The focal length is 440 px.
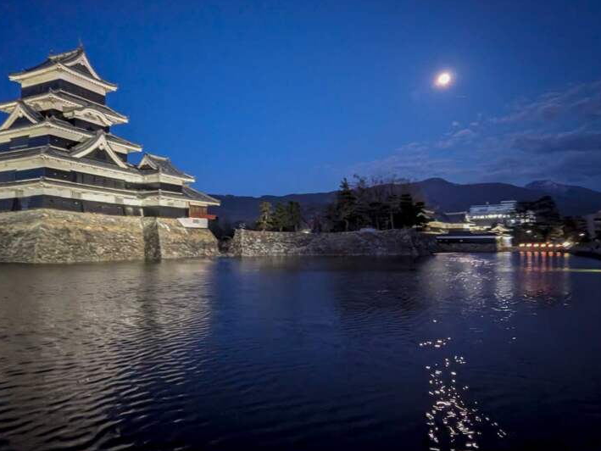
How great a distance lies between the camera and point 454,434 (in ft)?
13.9

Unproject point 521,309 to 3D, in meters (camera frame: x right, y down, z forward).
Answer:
(5.64, 2.15, 12.05)

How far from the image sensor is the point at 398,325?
30.7 feet

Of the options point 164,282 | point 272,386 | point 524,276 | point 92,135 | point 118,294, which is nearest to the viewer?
point 272,386

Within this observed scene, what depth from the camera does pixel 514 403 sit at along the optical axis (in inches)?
204

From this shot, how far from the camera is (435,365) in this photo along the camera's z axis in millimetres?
6528

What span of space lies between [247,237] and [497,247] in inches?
2014

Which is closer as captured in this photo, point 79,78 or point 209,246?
point 79,78

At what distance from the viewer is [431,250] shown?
5823 centimetres

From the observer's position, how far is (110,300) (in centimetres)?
1201

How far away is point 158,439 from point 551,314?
10.3 meters

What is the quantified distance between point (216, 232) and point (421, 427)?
5896cm

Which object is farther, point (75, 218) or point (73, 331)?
point (75, 218)

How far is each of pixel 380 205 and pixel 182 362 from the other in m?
54.1

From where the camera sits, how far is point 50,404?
4.55m

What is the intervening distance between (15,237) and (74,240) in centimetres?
367

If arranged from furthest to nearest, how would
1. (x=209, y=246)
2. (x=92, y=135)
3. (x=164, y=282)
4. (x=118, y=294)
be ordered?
(x=209, y=246)
(x=92, y=135)
(x=164, y=282)
(x=118, y=294)

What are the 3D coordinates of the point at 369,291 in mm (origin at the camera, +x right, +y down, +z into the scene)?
(2263, 2214, 15240)

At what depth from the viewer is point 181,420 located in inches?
170

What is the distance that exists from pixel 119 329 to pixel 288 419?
16.9ft

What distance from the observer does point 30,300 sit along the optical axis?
457 inches

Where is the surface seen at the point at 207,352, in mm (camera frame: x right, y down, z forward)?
(-1492, 2013, 6939)
